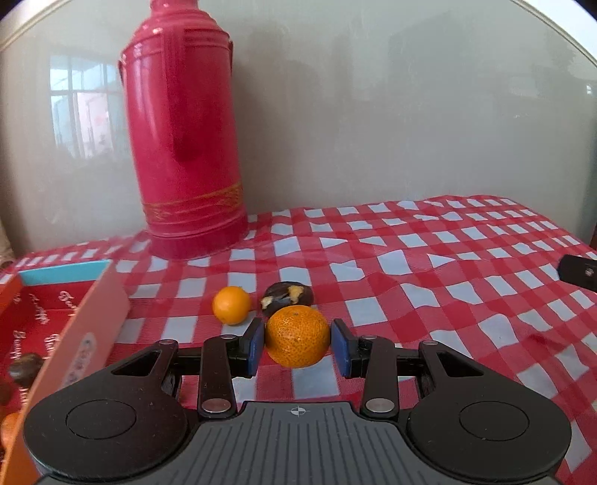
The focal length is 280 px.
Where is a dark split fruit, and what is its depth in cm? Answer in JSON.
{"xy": [287, 295], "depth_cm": 21.8}
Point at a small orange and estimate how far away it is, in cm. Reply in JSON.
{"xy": [231, 304], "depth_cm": 22.3}
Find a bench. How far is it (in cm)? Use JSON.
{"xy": [429, 261], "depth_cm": 28.9}
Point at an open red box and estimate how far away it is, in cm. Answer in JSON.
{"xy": [93, 310], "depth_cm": 18.2}
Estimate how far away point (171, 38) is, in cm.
18.7
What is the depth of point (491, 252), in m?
0.312
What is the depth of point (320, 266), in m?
0.306
